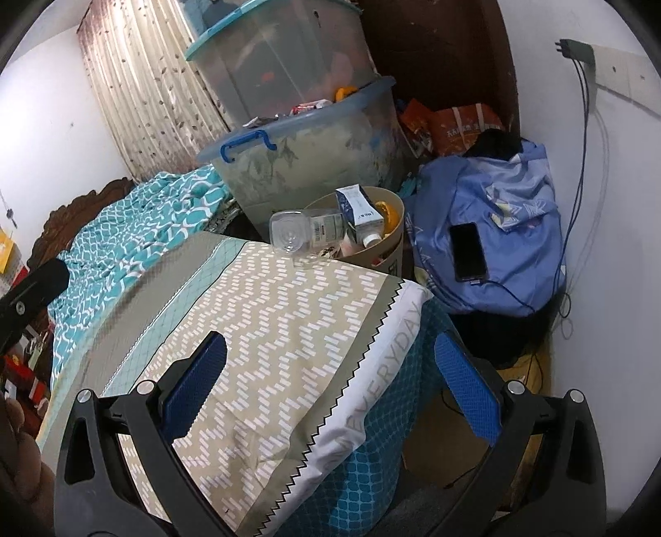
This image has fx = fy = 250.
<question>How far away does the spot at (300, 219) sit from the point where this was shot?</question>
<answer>approx. 312 millimetres</answer>
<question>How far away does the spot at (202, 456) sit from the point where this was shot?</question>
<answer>approx. 179 millimetres</answer>
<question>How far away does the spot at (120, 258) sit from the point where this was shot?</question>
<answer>approx. 871 millimetres</answer>
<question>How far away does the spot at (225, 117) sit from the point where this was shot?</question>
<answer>approx. 1190 millimetres</answer>
